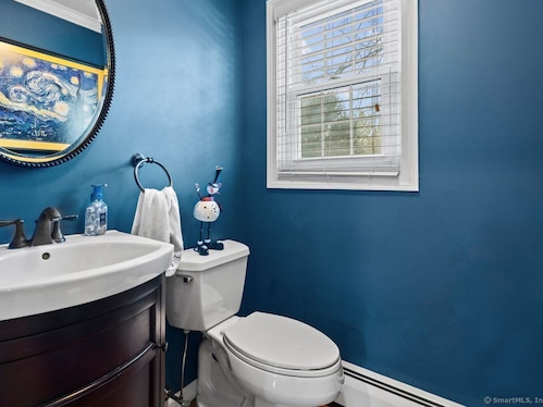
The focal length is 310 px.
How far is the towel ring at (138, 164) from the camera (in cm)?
136.4
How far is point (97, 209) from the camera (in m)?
1.163
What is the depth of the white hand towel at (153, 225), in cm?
126.4
